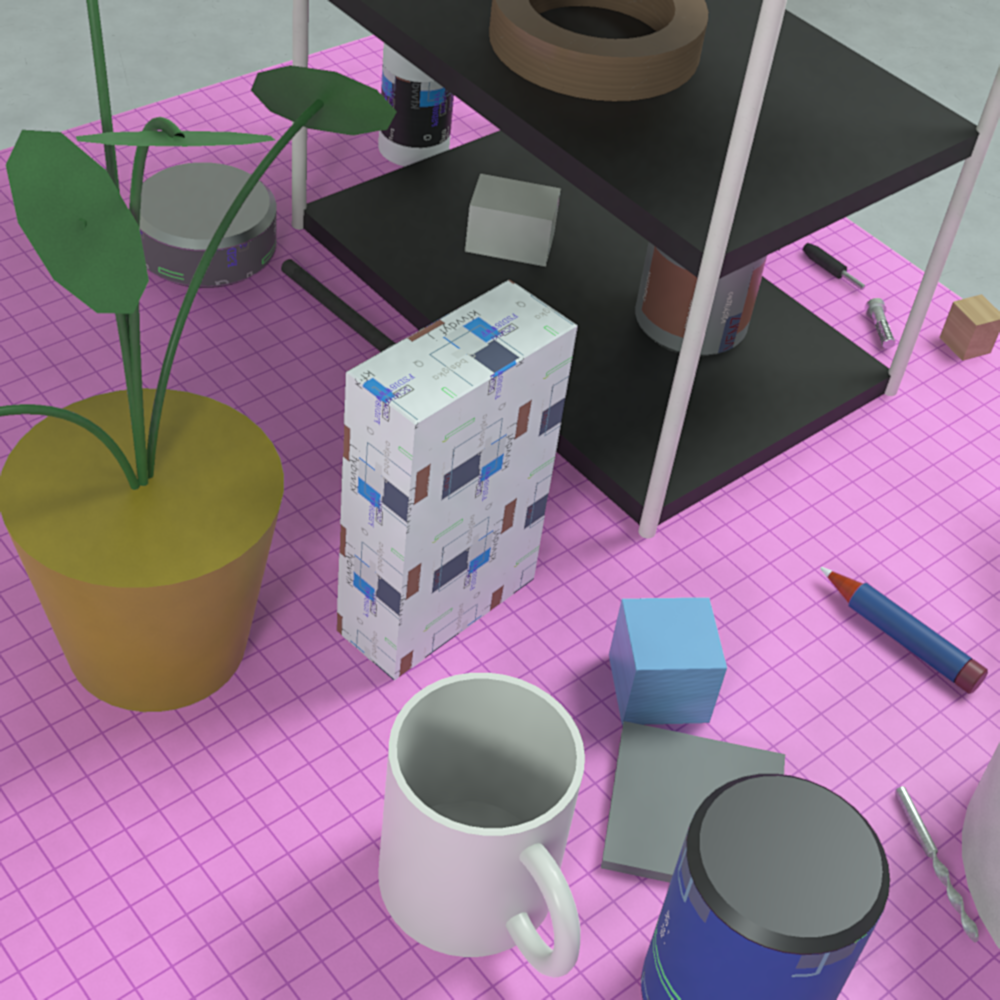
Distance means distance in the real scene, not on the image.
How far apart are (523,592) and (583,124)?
0.755ft

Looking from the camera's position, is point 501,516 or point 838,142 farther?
point 838,142

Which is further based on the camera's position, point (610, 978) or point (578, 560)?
point (578, 560)

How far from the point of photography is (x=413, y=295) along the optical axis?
0.919m

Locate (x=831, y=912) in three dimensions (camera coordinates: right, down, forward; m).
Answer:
(0.115, 0.144, 0.552)

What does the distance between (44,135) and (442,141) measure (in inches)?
20.97

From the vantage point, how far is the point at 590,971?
0.647 metres

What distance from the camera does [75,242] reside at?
1.762ft

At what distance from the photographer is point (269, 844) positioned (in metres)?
0.674

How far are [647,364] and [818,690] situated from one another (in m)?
0.227

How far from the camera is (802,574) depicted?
814mm

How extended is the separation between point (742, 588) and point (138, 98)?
1.638 meters

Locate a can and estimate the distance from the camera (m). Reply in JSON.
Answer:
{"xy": [194, 218], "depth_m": 0.915}

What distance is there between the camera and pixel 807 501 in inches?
33.54

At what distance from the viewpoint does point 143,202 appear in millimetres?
921

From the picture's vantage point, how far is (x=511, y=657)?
2.485 feet

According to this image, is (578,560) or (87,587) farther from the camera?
(578,560)

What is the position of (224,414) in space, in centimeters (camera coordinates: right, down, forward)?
(-12.2, -3.8, 70.1)
